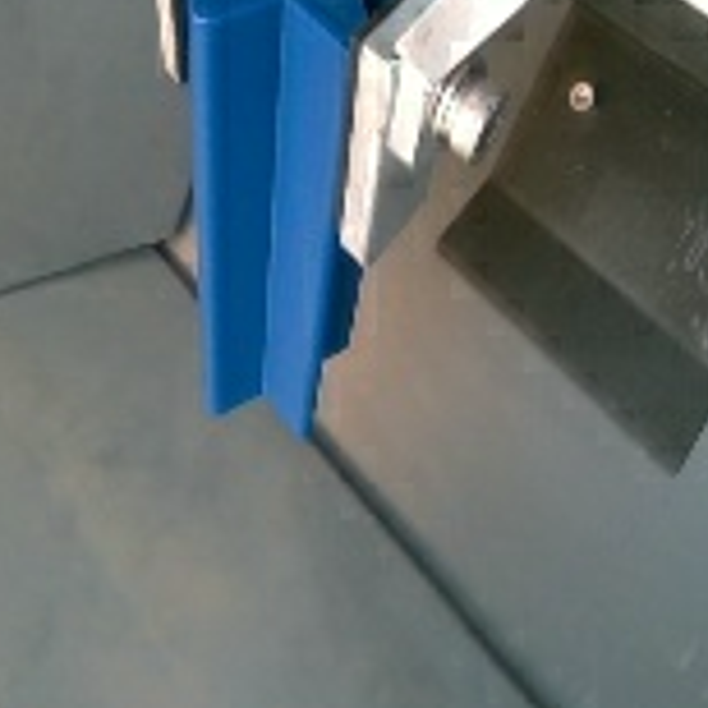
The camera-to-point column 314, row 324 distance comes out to 6 in.
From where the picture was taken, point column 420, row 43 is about 4 in away.
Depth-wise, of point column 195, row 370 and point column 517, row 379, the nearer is point column 517, row 379.
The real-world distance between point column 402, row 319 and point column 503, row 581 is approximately 4 in.
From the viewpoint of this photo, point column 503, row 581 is 15 in away.
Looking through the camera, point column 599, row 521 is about 14 in away.
